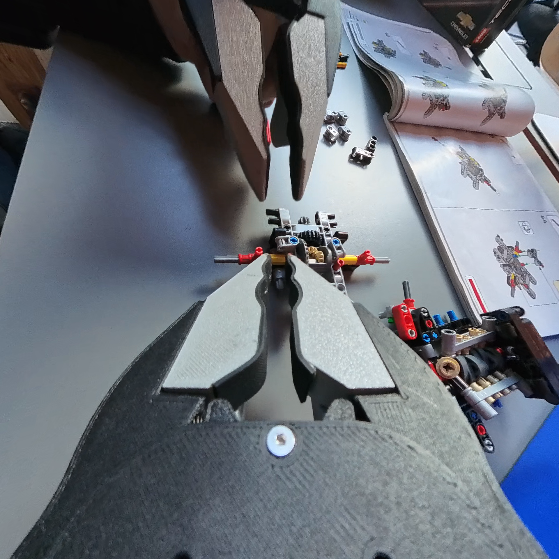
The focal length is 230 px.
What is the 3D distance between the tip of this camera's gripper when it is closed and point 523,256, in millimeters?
263

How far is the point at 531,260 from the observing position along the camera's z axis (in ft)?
0.783

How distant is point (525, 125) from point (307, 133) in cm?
35.0

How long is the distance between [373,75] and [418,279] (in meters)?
0.295

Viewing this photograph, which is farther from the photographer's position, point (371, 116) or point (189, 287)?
point (371, 116)

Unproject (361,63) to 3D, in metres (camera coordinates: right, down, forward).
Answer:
(0.112, -0.294, 0.320)

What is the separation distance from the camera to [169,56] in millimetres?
229

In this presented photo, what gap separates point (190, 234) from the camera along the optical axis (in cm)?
17.2

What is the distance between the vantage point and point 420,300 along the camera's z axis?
0.643ft

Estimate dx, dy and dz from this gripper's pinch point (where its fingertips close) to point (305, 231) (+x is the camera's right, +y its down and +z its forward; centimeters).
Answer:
(2.0, -2.2, 1.9)

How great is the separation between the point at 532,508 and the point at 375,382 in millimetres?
164

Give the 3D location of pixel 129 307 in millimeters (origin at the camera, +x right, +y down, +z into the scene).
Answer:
(-93, 17, 145)

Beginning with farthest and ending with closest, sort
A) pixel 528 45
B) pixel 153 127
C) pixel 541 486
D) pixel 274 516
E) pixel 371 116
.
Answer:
pixel 528 45 > pixel 371 116 > pixel 153 127 > pixel 541 486 > pixel 274 516

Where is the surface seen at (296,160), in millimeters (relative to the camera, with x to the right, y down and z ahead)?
(11, -76, 151)

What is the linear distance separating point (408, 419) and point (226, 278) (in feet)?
0.437

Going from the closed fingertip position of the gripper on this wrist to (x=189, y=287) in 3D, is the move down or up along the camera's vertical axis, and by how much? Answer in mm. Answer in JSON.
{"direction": "down", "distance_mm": 20}

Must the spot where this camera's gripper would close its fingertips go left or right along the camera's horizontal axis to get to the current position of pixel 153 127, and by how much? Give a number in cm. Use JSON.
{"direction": "left", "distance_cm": 10.7}

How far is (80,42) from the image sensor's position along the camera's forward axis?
0.218 meters

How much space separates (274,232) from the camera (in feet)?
0.525

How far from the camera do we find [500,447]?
6.41 inches

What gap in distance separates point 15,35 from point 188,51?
19.3 cm

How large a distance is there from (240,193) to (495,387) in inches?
8.63

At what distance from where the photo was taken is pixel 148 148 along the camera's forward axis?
192mm

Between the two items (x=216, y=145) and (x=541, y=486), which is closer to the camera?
(x=541, y=486)

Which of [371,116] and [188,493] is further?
[371,116]

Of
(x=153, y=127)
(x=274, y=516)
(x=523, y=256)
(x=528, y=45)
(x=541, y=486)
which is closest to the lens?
(x=274, y=516)

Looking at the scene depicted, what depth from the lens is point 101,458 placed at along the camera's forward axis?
0.050 meters
